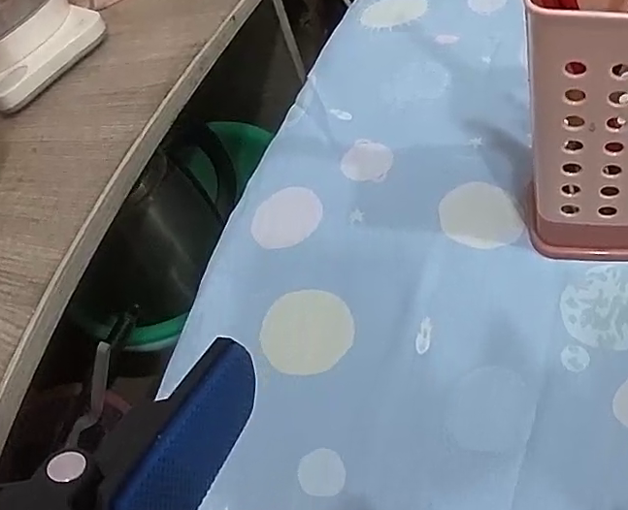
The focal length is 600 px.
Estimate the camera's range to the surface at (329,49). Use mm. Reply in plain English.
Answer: Depth: 484 mm.
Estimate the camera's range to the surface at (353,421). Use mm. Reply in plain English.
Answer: Depth: 282 mm.
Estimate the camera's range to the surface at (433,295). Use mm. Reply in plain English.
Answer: Depth: 308 mm.
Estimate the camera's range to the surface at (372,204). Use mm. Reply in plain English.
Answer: Depth: 356 mm.
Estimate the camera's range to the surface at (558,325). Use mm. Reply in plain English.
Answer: Depth: 275 mm.
